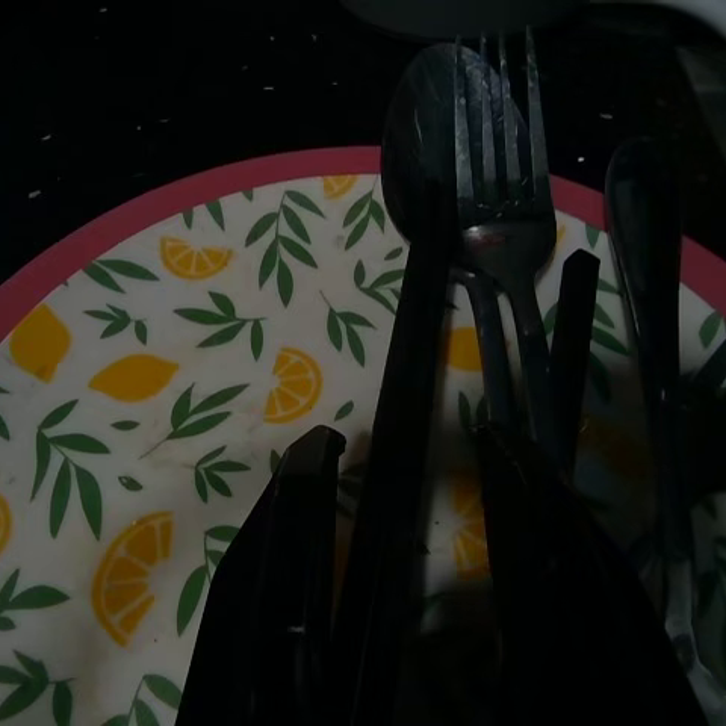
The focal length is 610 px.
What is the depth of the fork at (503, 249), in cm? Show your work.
True size ~ 2.2 cm
Edges: (467, 254), (554, 244)
Apparent size = sqrt((554 - 467)**2 + (254 - 244)**2) = 88 px
Depth = focal length * true size / apparent size = 610 * 2.2 / 88 = 15.2 cm
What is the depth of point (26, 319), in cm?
15.4
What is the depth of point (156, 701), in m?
0.113
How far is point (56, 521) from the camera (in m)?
0.131
